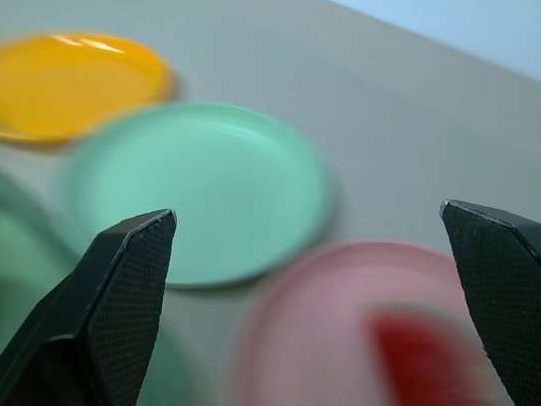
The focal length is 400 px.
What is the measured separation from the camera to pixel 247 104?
0.392 meters

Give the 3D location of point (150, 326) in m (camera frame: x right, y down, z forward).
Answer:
(-0.025, 0.026, 0.084)

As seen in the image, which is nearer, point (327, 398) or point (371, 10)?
point (327, 398)

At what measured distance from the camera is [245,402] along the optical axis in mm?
196

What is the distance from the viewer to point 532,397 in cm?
7.0

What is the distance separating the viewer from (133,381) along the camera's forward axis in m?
0.074

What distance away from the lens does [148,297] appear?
8.3cm

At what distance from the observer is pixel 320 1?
641 millimetres

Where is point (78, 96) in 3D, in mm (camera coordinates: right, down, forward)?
(-181, -100, 370)

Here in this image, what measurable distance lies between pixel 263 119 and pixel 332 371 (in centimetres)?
22.2

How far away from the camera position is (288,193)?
1.006 ft

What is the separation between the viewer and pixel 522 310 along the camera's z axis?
0.237 ft

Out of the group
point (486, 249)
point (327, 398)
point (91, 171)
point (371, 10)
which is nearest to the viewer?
point (486, 249)

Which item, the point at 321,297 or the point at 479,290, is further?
the point at 321,297

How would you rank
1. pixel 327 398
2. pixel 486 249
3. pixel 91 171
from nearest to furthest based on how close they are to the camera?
pixel 486 249
pixel 327 398
pixel 91 171

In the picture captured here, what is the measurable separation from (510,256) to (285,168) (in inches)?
10.21

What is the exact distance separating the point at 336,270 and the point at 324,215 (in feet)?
0.166

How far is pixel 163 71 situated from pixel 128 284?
37.8cm

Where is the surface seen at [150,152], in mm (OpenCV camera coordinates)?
(-99, -42, 324)

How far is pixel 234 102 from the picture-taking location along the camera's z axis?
1.292ft

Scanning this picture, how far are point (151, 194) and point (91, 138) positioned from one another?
75mm

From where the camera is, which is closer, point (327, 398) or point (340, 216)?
point (327, 398)

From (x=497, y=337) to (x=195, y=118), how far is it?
31.8 cm
